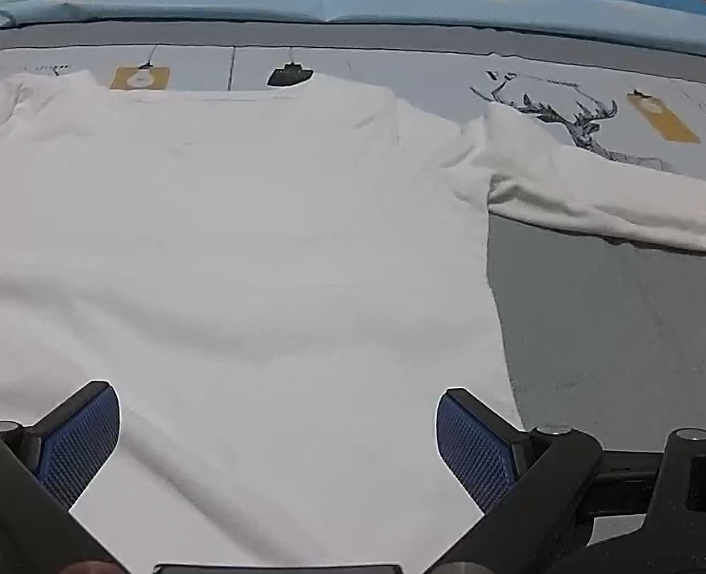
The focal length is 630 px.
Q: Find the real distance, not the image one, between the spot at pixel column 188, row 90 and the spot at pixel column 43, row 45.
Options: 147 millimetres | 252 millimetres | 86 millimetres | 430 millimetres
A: 252 millimetres
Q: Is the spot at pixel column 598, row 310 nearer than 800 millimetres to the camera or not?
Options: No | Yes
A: Yes
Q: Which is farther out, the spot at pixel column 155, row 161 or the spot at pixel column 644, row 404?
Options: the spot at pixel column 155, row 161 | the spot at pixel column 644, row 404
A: the spot at pixel column 155, row 161
